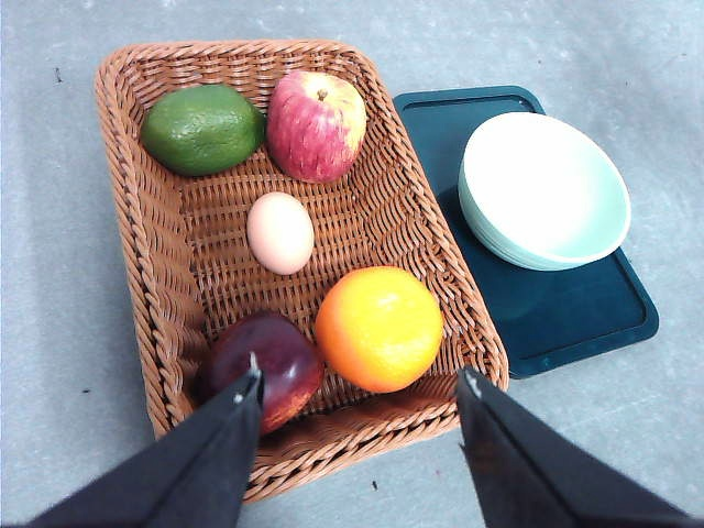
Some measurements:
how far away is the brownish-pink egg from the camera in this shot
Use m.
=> The brownish-pink egg sits about 0.320 m away.
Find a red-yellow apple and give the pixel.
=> (318, 123)
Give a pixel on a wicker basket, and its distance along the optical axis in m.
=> (142, 230), 0.284 m
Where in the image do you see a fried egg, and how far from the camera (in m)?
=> This image doesn't seem to have a fried egg in it.
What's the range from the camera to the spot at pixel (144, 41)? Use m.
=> It's roughly 0.428 m from the lens.
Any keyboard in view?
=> No.
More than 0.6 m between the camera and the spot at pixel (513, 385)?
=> No.
